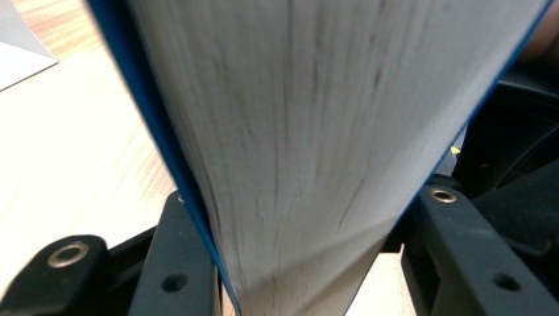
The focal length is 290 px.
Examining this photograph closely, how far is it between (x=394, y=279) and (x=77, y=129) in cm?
25.0

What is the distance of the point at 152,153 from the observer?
8.45 inches

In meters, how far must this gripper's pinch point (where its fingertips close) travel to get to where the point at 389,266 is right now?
0.11

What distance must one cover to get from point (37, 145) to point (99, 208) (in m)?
0.08

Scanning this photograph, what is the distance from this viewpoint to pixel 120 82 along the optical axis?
27.4 centimetres

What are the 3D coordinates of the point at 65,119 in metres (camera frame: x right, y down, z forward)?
(-0.170, -0.031, 0.225)

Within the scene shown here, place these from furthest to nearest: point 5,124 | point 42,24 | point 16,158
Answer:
point 42,24
point 5,124
point 16,158

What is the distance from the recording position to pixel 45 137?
208 mm

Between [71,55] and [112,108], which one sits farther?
[71,55]

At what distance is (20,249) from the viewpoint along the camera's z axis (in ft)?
0.49

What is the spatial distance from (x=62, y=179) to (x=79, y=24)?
0.840 ft

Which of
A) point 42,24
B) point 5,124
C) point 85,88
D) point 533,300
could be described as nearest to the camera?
point 533,300

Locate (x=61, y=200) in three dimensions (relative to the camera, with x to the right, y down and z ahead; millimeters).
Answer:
(-134, 26, 175)

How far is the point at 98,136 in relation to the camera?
21.8cm

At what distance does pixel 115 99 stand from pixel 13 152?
0.08m

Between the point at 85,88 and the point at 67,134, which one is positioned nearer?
the point at 67,134

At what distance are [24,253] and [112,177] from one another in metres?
0.06

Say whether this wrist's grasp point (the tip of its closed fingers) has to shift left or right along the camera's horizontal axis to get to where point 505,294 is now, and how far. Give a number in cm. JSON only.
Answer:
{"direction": "right", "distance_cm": 2.8}

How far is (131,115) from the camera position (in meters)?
0.24

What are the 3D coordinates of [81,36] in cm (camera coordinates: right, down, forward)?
(-22.6, -13.9, 32.3)

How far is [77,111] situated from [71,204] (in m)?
0.10

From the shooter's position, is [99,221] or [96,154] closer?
[99,221]

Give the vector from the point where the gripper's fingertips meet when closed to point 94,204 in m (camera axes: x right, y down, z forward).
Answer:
(-0.125, 0.027, 0.065)

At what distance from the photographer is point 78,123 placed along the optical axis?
22.4cm

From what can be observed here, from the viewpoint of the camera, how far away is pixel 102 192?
0.602 feet

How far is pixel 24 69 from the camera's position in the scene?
0.26 meters

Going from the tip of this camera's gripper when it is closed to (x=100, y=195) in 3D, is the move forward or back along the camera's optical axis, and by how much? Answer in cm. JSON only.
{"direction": "forward", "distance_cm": 7.0}
